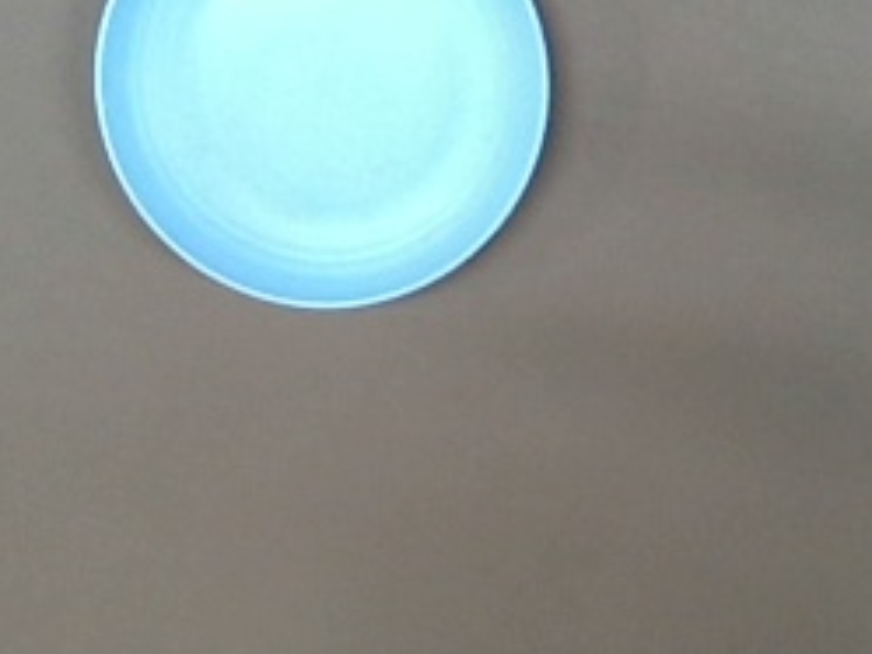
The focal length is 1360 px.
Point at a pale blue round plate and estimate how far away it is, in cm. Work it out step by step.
Location: (320, 78)
Opposite edges: (96, 82), (551, 82)
Size in pixels = 551 - 96 = 455 px
Physical size: about 20.0 cm
Distance from the camera = focal length * physical size / size in pixels = 1360 * 20.0 / 455 = 59.8 cm
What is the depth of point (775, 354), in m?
0.64
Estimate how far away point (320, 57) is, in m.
0.61
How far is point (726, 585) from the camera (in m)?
0.67
